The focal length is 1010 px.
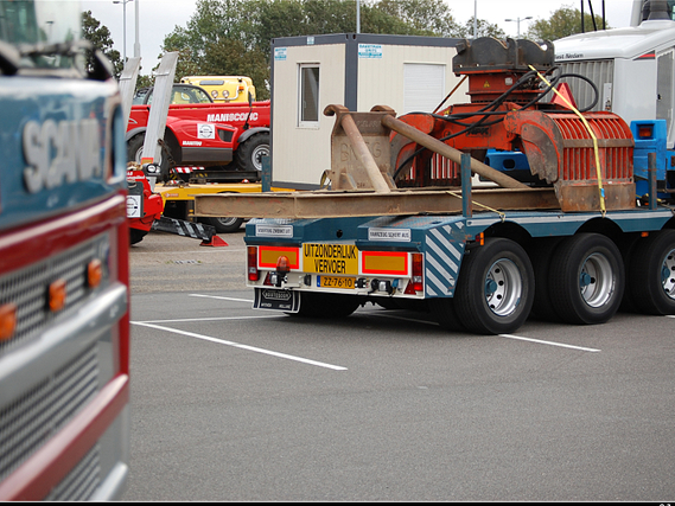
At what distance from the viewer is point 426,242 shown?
955 cm

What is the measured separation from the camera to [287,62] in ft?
68.7

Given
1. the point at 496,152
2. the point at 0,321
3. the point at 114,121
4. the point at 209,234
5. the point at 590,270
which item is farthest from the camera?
the point at 209,234

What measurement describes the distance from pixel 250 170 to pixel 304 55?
5661 mm

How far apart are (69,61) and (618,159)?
964 centimetres

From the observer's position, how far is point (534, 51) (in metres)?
11.6

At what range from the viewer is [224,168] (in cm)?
2600

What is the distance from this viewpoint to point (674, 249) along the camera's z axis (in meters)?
12.0

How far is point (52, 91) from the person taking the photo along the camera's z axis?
2.49m

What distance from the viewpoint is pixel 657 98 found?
12.9 meters

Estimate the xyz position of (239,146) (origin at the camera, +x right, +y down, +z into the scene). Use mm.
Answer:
(-2498, -2709, 25729)

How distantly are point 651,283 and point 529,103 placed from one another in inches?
98.7

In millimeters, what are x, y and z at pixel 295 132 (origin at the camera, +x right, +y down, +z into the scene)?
(-854, -2490, 20860)

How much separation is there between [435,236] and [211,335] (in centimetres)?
243

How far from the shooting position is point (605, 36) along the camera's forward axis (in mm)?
13330

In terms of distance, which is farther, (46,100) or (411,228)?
(411,228)

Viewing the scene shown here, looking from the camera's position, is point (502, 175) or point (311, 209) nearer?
point (311, 209)

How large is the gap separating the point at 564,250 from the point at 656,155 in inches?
75.9

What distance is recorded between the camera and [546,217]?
10595mm

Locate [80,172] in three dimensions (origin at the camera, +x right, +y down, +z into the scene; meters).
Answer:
(-0.68, -0.21, 2.68)

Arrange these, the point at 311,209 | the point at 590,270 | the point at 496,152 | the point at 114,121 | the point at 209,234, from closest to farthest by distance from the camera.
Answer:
the point at 114,121 < the point at 311,209 < the point at 590,270 < the point at 496,152 < the point at 209,234

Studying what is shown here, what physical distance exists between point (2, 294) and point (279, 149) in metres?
19.1

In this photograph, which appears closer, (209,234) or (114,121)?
(114,121)
